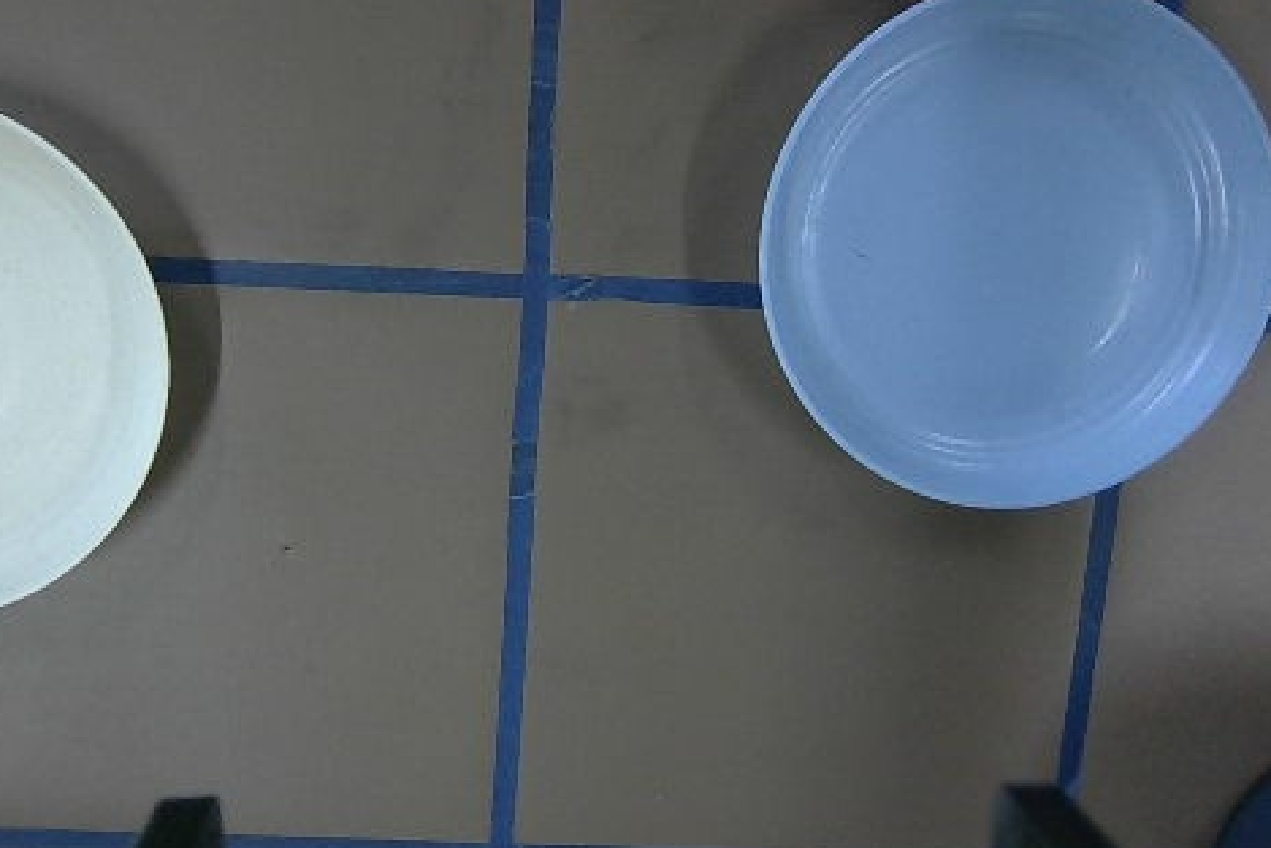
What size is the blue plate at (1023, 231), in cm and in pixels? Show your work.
Physical size: about 19.8 cm
Edges: (829, 434), (1215, 49)
Size in pixels = sqrt((1215 - 829)^2 + (434 - 49)^2) = 545 px
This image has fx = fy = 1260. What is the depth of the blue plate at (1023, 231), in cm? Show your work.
Distance = focal length * physical size / size in pixels = 1260 * 19.8 / 545 = 45.8 cm
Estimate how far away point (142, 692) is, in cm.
51.3
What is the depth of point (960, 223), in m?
0.490
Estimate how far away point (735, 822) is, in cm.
53.0
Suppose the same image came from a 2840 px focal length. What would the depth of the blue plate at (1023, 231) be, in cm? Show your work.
Distance = focal length * physical size / size in pixels = 2840 * 19.8 / 545 = 103.2 cm
